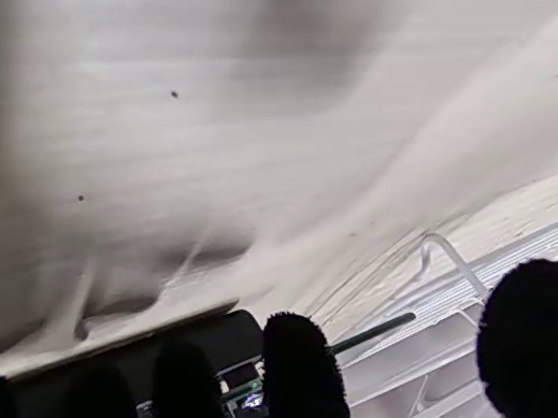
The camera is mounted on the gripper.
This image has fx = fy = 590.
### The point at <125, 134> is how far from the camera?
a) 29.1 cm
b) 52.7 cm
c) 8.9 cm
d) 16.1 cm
c

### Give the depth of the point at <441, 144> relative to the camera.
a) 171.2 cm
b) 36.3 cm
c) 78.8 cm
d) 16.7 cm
d

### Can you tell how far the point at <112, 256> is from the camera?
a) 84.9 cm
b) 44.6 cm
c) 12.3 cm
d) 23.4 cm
c

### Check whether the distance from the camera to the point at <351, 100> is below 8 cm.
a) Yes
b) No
b

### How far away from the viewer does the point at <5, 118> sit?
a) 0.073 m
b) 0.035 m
a

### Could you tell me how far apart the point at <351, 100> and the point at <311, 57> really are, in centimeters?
2.2 cm.

